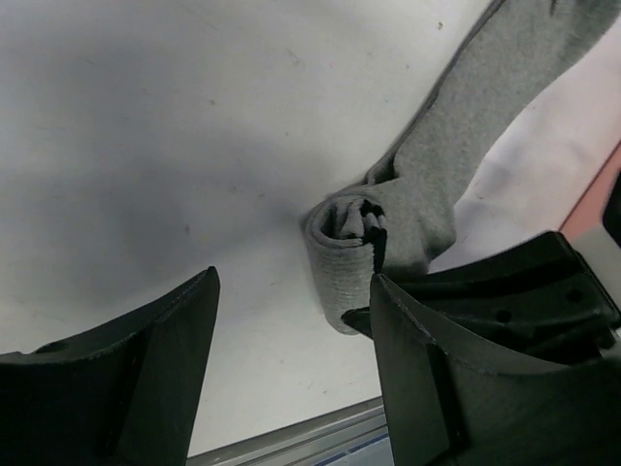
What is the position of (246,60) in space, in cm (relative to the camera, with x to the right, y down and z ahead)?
(-2.1, -6.0, 13.0)

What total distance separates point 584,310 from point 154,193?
0.630 feet

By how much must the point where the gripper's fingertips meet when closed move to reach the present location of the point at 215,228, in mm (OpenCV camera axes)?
(-33, -21, 11)

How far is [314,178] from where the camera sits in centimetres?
17.7

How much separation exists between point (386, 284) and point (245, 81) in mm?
87

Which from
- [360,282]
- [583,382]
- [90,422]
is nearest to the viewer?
[583,382]

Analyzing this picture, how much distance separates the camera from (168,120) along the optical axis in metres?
0.127

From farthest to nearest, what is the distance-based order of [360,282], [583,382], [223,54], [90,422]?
[360,282] → [223,54] → [90,422] → [583,382]

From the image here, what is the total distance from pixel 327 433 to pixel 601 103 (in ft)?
1.199

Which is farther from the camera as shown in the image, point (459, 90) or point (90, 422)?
point (459, 90)

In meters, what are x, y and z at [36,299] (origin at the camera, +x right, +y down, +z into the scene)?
(-0.097, 0.023, 0.133)

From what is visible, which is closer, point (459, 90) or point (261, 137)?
point (261, 137)

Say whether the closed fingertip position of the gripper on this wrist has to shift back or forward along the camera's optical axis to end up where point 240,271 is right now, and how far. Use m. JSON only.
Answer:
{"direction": "forward", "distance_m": 0.032}

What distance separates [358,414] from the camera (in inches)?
14.26

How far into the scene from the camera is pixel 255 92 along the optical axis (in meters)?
0.138

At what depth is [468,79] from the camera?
0.198m

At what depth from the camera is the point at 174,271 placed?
0.160m

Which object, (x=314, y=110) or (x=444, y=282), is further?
(x=444, y=282)

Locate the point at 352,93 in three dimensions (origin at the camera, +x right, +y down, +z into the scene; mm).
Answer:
(19, -61, 163)

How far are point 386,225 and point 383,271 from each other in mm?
31

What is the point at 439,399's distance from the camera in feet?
0.230

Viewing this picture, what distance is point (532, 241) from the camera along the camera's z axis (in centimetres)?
20.8

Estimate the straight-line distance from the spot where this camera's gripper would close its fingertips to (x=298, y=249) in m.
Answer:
0.047

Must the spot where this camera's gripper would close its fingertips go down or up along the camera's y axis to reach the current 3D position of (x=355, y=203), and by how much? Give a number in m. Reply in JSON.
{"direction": "up", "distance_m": 0.033}

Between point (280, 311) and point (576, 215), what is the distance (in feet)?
1.193

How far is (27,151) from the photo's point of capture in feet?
0.358

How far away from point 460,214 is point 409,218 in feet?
0.236
